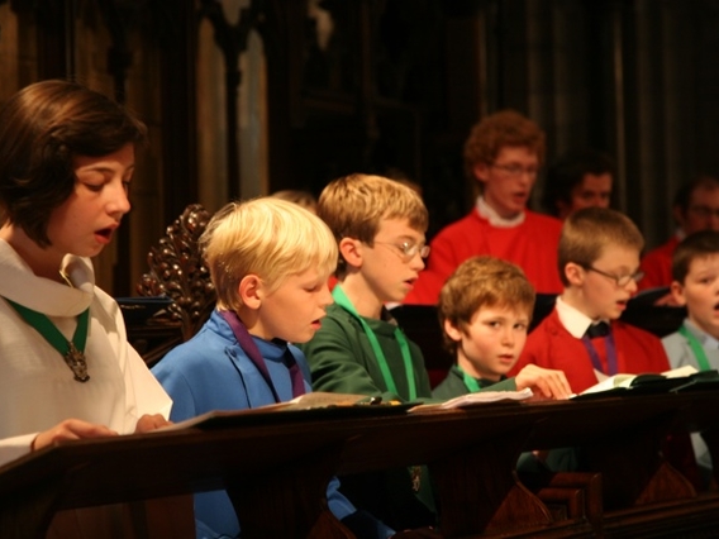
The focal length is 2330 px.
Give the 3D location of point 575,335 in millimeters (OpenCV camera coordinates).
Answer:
(757, 233, 8179)

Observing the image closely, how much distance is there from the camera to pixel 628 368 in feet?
27.7

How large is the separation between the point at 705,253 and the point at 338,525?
4349 mm

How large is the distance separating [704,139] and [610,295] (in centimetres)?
745

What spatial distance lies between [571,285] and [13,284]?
4153 mm

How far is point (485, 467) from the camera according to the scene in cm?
571

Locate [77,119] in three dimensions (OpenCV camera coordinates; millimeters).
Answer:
(-550, -293, 4550)

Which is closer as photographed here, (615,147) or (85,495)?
(85,495)

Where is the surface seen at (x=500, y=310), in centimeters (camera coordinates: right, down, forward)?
(44, 13, 723)

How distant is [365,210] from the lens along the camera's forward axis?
704 cm

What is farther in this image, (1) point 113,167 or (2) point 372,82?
(2) point 372,82

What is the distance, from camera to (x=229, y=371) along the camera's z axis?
5.64 meters

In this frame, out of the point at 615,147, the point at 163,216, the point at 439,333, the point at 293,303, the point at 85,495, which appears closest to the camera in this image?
the point at 85,495

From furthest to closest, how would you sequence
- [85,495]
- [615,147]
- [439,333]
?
[615,147], [439,333], [85,495]

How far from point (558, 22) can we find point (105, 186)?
33.1 ft

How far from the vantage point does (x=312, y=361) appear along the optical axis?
6.57 m

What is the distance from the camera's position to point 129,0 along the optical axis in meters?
9.72

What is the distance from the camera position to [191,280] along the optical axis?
6.49 meters

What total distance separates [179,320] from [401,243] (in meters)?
0.85

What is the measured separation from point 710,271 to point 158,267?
9.91 ft

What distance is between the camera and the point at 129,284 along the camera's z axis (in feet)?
32.8

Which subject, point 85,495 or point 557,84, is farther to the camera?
point 557,84

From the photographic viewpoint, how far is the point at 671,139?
15.3 metres
